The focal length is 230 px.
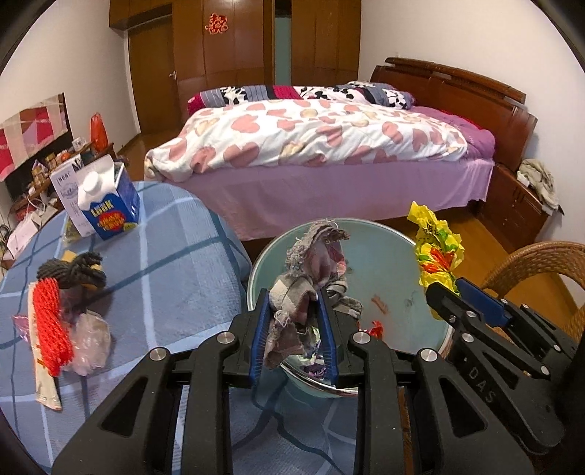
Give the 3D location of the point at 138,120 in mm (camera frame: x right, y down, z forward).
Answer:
(-2629, -2035, 2756)

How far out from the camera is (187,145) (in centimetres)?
65.3

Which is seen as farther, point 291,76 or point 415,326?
point 291,76

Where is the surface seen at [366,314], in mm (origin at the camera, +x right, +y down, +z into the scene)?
(129, 130, 364)

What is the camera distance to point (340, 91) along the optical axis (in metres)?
1.393

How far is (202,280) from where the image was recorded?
203 mm

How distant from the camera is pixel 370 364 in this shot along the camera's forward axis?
0.202ft

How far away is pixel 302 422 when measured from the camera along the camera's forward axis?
197 millimetres

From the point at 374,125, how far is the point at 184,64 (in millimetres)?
2927

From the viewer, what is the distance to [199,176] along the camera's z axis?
0.678 metres

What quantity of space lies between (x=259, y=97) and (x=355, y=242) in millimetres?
1433

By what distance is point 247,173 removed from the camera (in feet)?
2.339

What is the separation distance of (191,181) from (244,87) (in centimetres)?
112.6

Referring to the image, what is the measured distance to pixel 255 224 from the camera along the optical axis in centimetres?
84.0

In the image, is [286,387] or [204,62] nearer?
[286,387]

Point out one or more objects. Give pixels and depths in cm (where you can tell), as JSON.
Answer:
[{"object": "clear bag", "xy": [91, 340]}, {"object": "bed", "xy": [322, 146], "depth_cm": 70.9}, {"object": "grey-pink rag", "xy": [311, 270], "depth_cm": 12.1}, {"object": "blue checked cloth", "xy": [165, 278], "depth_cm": 20.4}, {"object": "red net", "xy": [49, 329]}, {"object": "yellow bag", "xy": [435, 252], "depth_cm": 16.2}]

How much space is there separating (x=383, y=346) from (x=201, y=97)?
169.3cm

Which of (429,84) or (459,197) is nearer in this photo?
(459,197)
